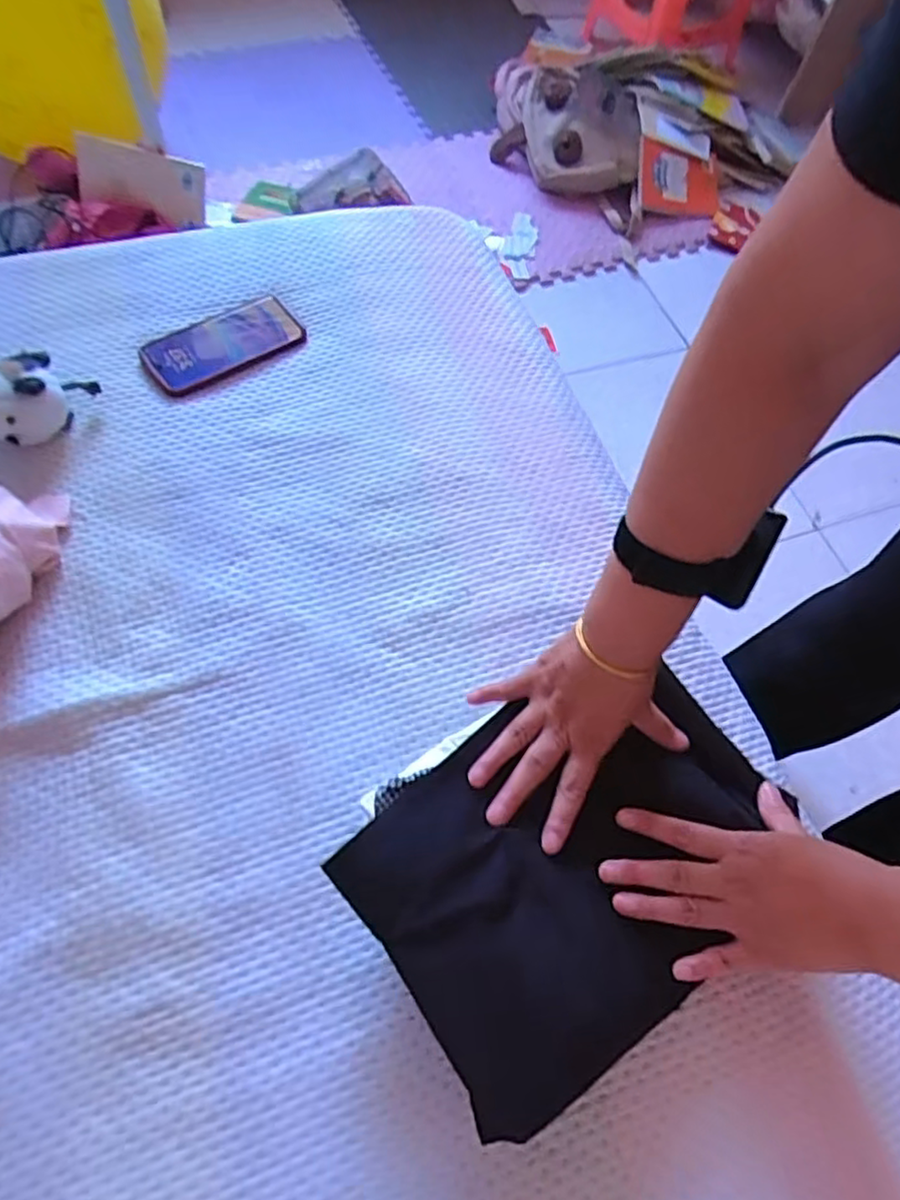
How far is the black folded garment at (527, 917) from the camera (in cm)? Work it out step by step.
Edge pixels: (421, 1016), (762, 775)
Real size ≈ 30.2 cm
Apparent size = sqrt((762 - 421)^2 + (1016 - 775)^2) = 418 px
Focal length ≈ 650 px
Distance = focal length * real size / apparent size = 650 * 30.2 / 418 = 47.0 cm
